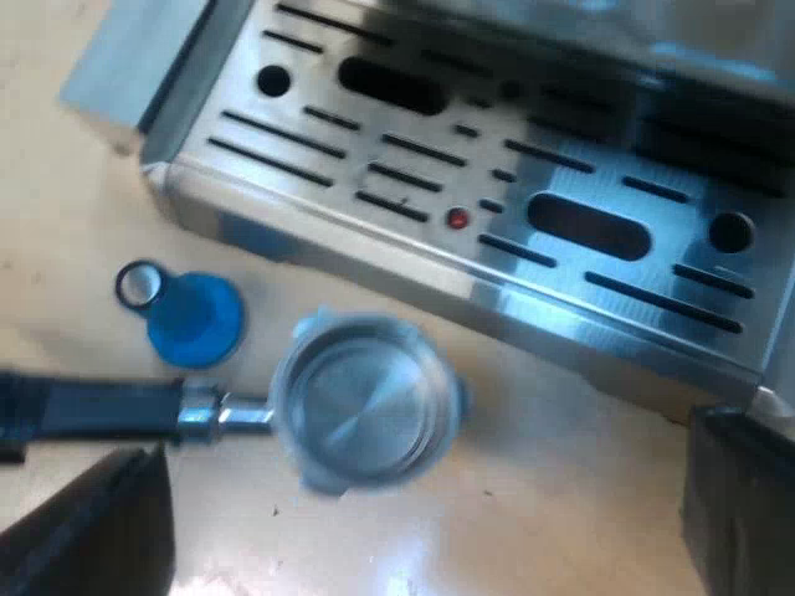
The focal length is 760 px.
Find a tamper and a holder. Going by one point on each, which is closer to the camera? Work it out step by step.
Tamper: at (191, 311), depth ≈ 36.3 cm
Holder: at (368, 404), depth ≈ 27.8 cm
Depths: 27.8 < 36.3
Closer to the camera: holder
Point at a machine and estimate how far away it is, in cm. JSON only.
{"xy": [497, 212], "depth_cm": 33.9}
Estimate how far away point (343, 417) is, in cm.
27.7
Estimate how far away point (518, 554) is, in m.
0.353
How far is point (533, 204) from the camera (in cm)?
34.1
